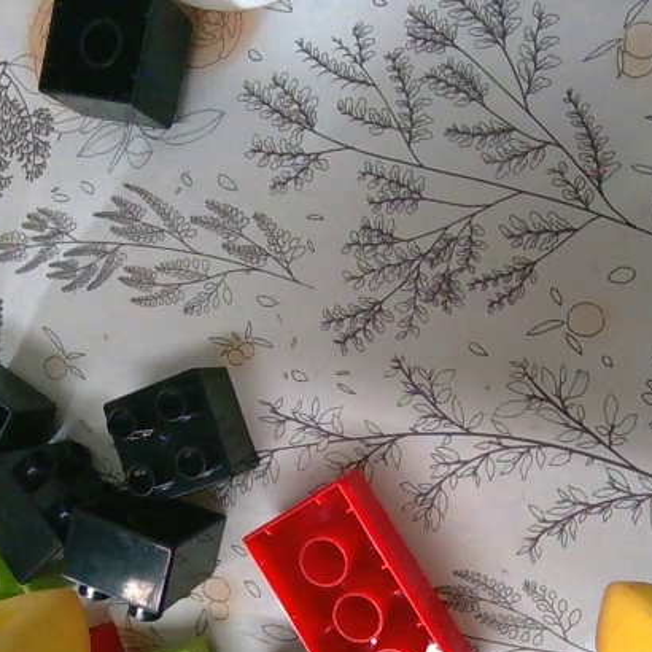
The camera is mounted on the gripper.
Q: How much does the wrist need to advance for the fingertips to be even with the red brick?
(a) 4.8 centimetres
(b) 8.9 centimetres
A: a
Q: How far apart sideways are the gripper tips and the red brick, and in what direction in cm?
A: 0.6 centimetres to the right
